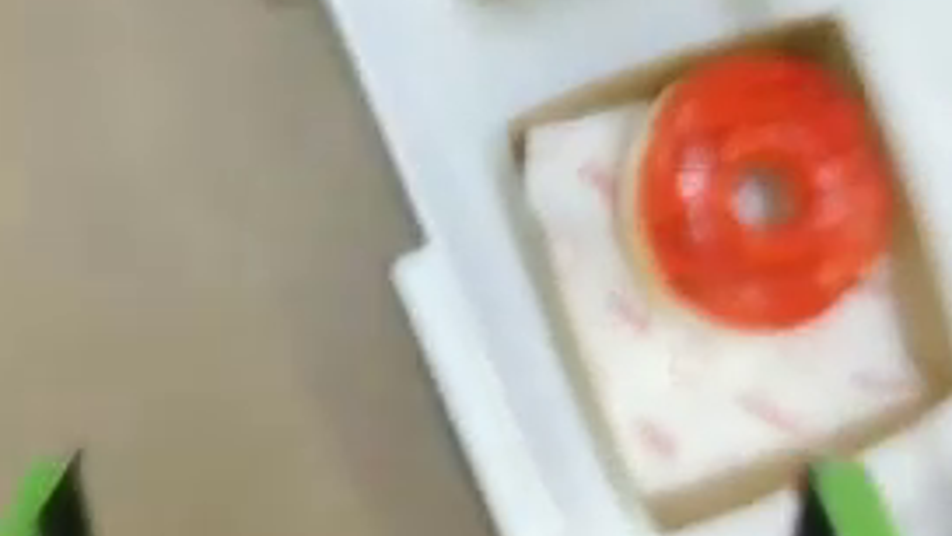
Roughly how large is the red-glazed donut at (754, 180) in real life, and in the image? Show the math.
Real size ≈ 9.1 cm
Edge pixels: (759, 54), (759, 331)
Size in the image = 331 - 54 = 277 px
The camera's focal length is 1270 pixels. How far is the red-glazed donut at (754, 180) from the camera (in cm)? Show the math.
Depth = focal length · real size / size in the image = 1270 · 9.1 / 277 = 41.7 cm
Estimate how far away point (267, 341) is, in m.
0.404
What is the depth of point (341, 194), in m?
0.416
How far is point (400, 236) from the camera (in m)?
0.417
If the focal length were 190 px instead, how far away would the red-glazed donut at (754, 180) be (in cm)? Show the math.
Depth = focal length · real size / size in the image = 190 · 9.1 / 277 = 6.2 cm
